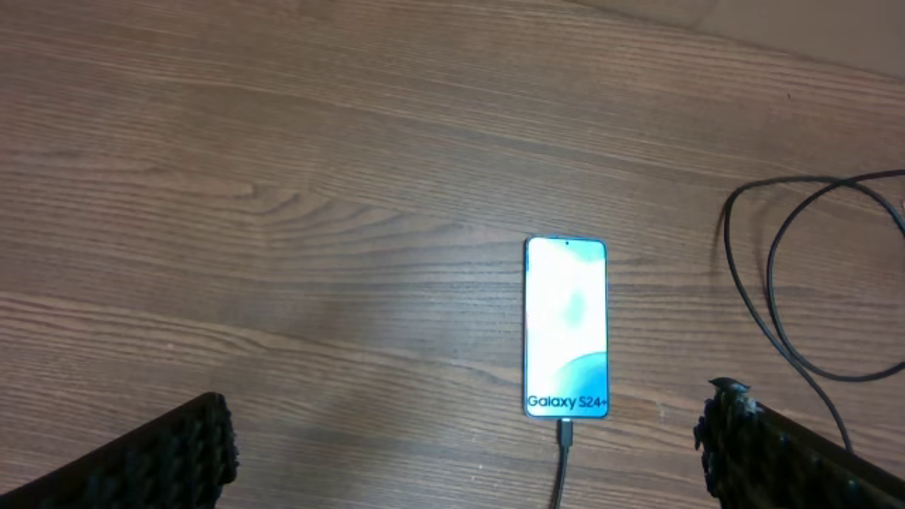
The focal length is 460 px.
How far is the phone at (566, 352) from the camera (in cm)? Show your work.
Physical size ≈ 15.6 cm
Endpoints: (566, 238), (566, 417)
Apparent size = 417 − 238 = 179 px
Depth = focal length × physical size ÷ apparent size = 460 × 15.6 ÷ 179 = 40.1 cm
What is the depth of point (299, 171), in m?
0.405
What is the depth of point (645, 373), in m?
0.414
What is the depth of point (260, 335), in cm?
37.8
